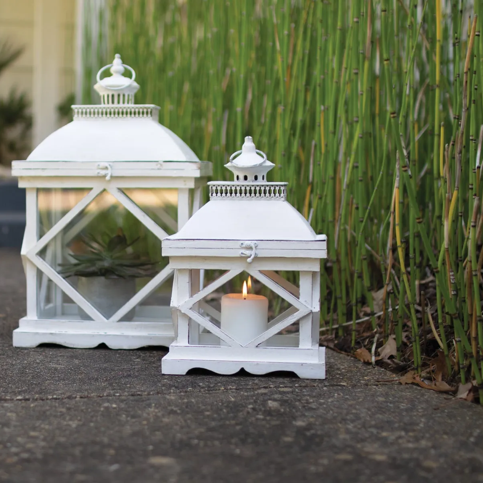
<question>Let me know the depth of the gray plant pot at x=107, y=295. [feet] Use a full sentence.</question>
<answer>The z-distance from the camera to the gray plant pot at x=107, y=295 is 7.0 feet.</answer>
<question>Report the depth value at the white wooden lantern at x=101, y=204. [feet] Use a full sentence.</question>
<answer>The white wooden lantern at x=101, y=204 has a depth from the camera of 7.0 feet.</answer>
<question>Find the distance between the lantern roof cap at x=114, y=127 and the white wooden lantern at x=101, y=204. [feet] Use a full sentence.</question>
<answer>The lantern roof cap at x=114, y=127 and the white wooden lantern at x=101, y=204 sit about 0.5 feet from each other.</answer>
